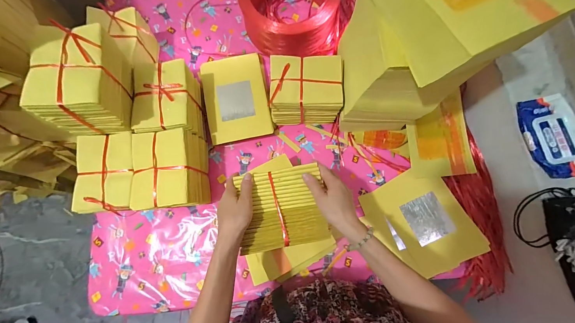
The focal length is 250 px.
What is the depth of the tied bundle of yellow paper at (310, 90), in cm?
61.7
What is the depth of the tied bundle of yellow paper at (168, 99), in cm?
61.7
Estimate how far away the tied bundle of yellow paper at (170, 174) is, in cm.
57.8
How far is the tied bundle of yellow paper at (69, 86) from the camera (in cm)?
49.1
